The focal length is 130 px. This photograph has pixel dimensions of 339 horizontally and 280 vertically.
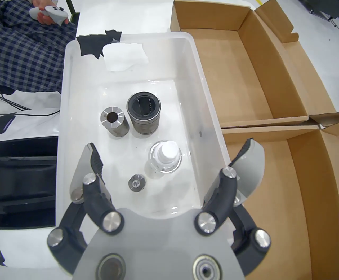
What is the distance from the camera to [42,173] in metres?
0.48

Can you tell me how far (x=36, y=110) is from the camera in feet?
1.55

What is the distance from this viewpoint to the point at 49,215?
43.1cm

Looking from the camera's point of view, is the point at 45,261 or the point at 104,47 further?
the point at 45,261

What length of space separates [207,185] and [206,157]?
48 mm

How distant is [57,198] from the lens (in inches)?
4.89

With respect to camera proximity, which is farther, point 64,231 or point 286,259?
point 286,259

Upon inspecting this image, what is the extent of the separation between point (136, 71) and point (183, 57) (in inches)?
3.74

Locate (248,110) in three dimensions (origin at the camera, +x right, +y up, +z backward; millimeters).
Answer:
(190, 56, -280)

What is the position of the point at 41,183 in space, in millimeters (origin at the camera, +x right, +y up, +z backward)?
(-477, -184, -467)

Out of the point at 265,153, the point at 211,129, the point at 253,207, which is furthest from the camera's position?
the point at 265,153

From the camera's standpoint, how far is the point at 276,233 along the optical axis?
0.21m

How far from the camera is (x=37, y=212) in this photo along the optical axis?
1.429 feet

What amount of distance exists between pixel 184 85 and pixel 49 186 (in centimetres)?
61.5

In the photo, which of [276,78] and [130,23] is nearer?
[276,78]

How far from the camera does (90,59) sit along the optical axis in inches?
8.23

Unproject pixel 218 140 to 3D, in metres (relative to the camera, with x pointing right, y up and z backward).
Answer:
(0.066, -0.005, -0.153)

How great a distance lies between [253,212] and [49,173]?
68.3cm

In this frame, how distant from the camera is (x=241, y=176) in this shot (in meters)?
0.09

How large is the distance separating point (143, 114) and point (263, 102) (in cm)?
28.5

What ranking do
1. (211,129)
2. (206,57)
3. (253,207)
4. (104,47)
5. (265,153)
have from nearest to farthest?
(211,129), (104,47), (253,207), (265,153), (206,57)

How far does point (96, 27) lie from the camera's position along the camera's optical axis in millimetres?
325

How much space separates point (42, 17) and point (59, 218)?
63.7 cm
